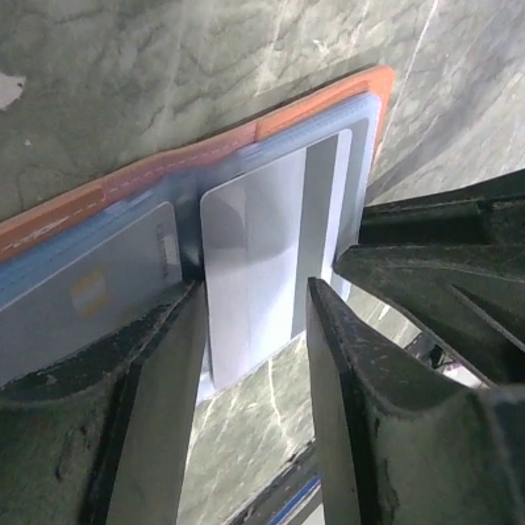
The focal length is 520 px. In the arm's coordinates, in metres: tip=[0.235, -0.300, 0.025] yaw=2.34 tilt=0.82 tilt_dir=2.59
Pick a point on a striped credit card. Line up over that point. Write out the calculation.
Striped credit card: pixel (274, 203)
Going straight down, the gripper lands at: (250, 270)
Offset right in the image ≈ 0.010 m
Offset up in the image ≈ 0.020 m
Image right, in the arm's axes = (cos(yaw), sin(yaw)) = (cos(2.34), sin(2.34)) = (-0.696, 0.718)
Image up, in the arm's axes = (-sin(yaw), cos(yaw)) = (-0.718, -0.696)
Move = offset right × image right + offset up × image up = 0.010 × (-0.696, 0.718) + 0.020 × (-0.718, -0.696) = (-0.021, -0.007) m
Target = tip + move = (0.235, -0.300) + (-0.021, -0.007) = (0.214, -0.307) m
Length of the move = √((-0.021)² + (-0.007)²) = 0.022 m
Already lined up (within 0.02 m)? 0.022 ≥ 0.02, so no
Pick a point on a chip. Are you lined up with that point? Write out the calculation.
Chip: pixel (73, 307)
Going straight down, the gripper lands at: (250, 270)
Offset right in the image ≈ -0.051 m
Offset up in the image ≈ 0.023 m (as if seen from straight overhead; perspective puts the point's pixel below the landing spot)
Image right, in the arm's axes = (cos(yaw), sin(yaw)) = (cos(2.34), sin(2.34)) = (-0.696, 0.718)
Image up, in the arm's axes = (-sin(yaw), cos(yaw)) = (-0.718, -0.696)
Move = offset right × image right + offset up × image up = -0.051 × (-0.696, 0.718) + 0.023 × (-0.718, -0.696) = (0.019, -0.053) m
Target = tip + move = (0.235, -0.300) + (0.019, -0.053) = (0.254, -0.353) m
Length of the move = √(0.019² + (-0.053)²) = 0.056 m
Lined up (within 0.02 m)? 0.056 ≥ 0.02, so no
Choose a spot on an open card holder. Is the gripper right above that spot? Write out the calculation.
Open card holder: pixel (12, 234)
Going straight down, the gripper lands at: (250, 270)
Offset right in the image ≈ -0.056 m
Offset up in the image ≈ 0.044 m
Image right, in the arm's axes = (cos(yaw), sin(yaw)) = (cos(2.34), sin(2.34)) = (-0.696, 0.718)
Image up, in the arm's axes = (-sin(yaw), cos(yaw)) = (-0.718, -0.696)
Move = offset right × image right + offset up × image up = -0.056 × (-0.696, 0.718) + 0.044 × (-0.718, -0.696) = (0.007, -0.071) m
Target = tip + move = (0.235, -0.300) + (0.007, -0.071) = (0.242, -0.371) m
Length of the move = √(0.007² + (-0.071)²) = 0.071 m
Lined up (within 0.02 m)? 0.071 ≥ 0.02, so no
